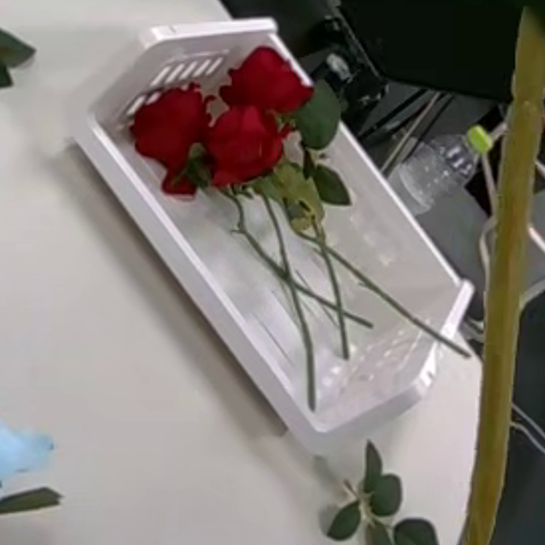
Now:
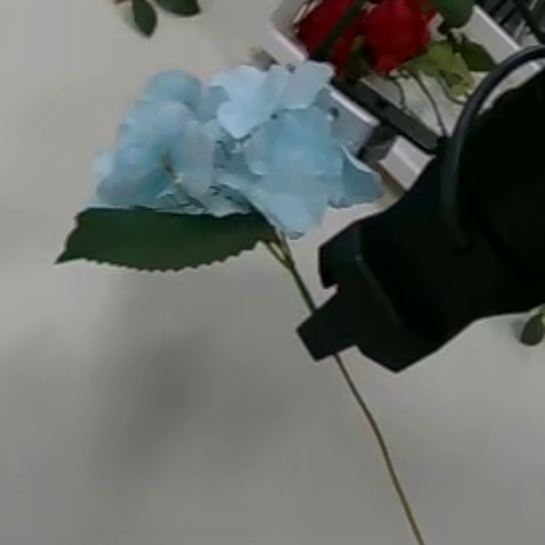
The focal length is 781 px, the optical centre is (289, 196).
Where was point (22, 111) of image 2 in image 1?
out of view
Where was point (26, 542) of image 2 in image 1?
out of view
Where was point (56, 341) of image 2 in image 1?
out of view
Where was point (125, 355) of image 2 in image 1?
out of view
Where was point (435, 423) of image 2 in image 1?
out of view
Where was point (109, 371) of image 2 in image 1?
out of view
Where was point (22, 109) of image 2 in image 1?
out of view
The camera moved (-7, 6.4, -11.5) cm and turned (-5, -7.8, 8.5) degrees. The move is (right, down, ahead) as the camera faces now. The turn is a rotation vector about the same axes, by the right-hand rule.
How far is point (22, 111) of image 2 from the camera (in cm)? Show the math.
Same point in image 1: out of view, so can't triangulate
Estimated depth ~ 56.0 cm
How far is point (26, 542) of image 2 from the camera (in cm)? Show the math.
Same point in image 1: out of view, so can't triangulate
Estimated depth ~ 38.1 cm
